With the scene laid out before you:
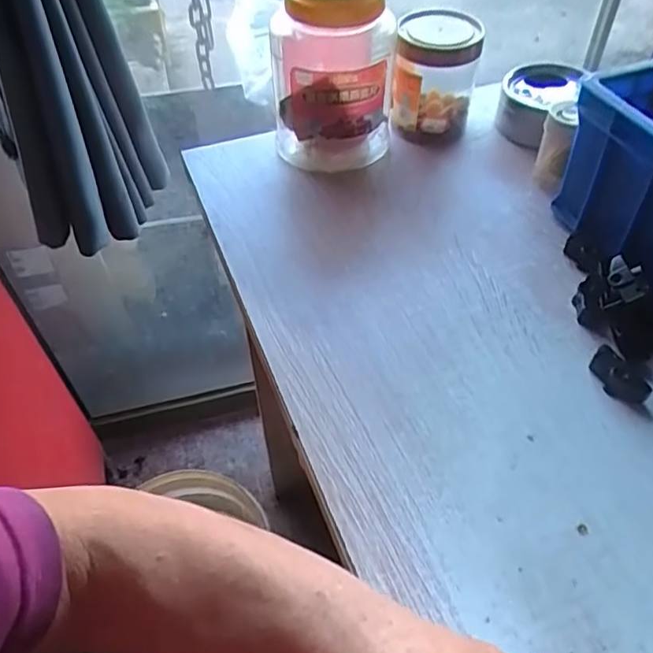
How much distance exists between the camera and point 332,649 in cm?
27.0

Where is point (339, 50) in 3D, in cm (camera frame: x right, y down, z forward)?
(1.2, -25.6, 54.6)

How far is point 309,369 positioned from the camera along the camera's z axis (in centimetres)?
44.6

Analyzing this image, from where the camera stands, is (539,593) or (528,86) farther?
(528,86)

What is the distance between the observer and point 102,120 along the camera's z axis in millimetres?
560

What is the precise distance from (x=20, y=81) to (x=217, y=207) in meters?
0.19

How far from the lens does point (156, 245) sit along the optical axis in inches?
40.40

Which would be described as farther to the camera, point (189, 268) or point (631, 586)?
point (189, 268)

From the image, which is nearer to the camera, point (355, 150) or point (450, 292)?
point (450, 292)

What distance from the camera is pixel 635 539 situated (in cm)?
35.5

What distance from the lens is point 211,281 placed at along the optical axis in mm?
1016

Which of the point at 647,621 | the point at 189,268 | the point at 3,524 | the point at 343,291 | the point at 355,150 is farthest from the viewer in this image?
the point at 189,268

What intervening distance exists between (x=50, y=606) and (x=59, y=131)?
40.2 centimetres

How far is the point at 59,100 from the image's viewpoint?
49.9 cm

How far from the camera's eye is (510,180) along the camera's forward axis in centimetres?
60.0

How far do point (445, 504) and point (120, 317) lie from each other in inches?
35.30

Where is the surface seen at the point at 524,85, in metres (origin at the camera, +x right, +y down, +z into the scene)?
(0.215, -0.262, 0.638)

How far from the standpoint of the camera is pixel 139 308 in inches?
43.47

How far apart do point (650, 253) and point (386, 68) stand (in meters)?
0.29

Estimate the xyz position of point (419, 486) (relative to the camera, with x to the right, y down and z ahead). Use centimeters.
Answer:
(6.0, 10.3, 37.8)

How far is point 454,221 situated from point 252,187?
7.80 inches

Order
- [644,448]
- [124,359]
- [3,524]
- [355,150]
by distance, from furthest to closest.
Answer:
[124,359] → [355,150] → [644,448] → [3,524]

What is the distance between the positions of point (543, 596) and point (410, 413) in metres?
0.14
